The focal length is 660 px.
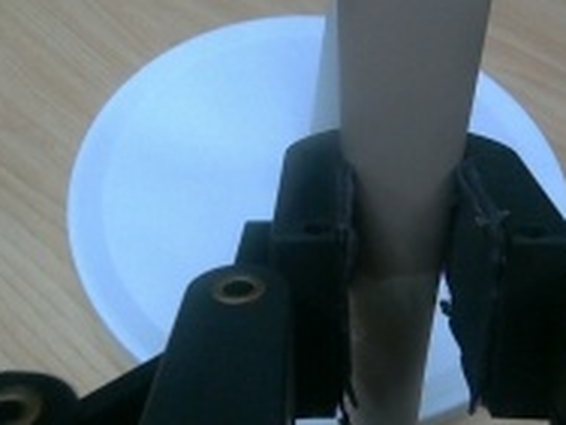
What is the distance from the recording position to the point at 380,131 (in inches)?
3.23

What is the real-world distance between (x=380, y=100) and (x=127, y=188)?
211 mm

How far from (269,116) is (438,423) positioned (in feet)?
0.496

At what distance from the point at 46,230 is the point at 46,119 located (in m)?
0.063

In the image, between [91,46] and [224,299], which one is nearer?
[224,299]

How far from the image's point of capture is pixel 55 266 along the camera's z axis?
0.868 ft

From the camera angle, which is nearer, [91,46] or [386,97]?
[386,97]

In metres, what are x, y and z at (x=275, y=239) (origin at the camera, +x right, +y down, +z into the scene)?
(-0.001, 0.003, 0.076)

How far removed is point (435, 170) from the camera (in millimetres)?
85

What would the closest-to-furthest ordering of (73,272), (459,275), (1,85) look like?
1. (459,275)
2. (73,272)
3. (1,85)

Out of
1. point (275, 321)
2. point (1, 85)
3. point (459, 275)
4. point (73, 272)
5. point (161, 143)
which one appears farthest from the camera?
point (1, 85)

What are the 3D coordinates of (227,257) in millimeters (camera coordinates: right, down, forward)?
(-21, 17, 260)

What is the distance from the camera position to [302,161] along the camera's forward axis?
92mm

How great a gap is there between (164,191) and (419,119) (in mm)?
207

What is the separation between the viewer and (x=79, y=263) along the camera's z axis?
253 millimetres

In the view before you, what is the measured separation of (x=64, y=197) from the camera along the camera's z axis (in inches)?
11.18

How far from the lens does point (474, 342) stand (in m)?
0.084

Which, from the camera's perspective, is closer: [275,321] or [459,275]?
[275,321]

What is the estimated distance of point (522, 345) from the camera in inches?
3.06

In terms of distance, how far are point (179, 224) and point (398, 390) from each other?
164mm

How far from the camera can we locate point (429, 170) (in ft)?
0.279

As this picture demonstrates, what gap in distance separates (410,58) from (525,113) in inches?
10.52

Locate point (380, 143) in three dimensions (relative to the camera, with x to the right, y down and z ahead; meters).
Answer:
(0.013, -0.009, 0.083)
